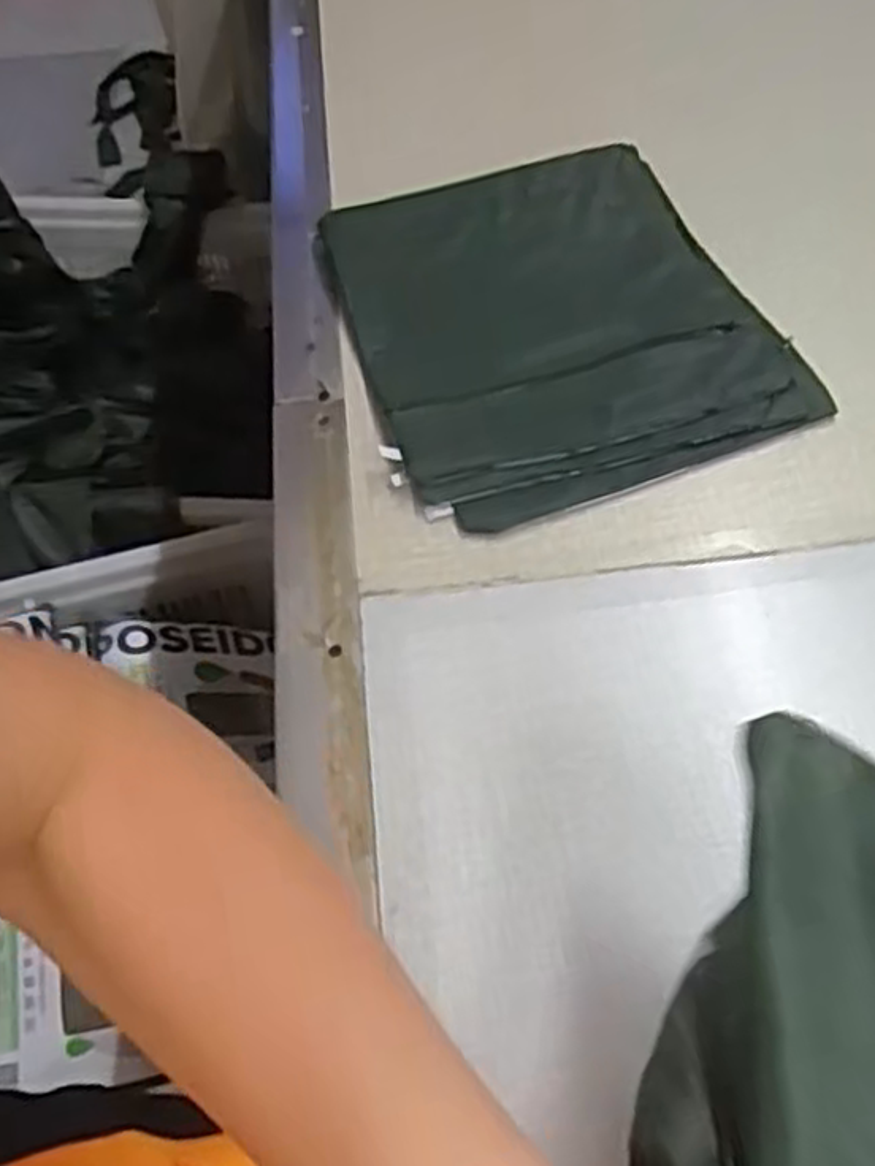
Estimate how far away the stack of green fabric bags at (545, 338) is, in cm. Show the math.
Edges: (381, 436), (754, 305)
Real span ≈ 28.4 cm
Span in the image = √((754 − 381)² + (436 − 305)²) = 395 px
Focal length ≈ 1040 px
Distance from the camera = focal length × real span ÷ span in the image = 1040 × 28.4 ÷ 395 = 74.8 cm
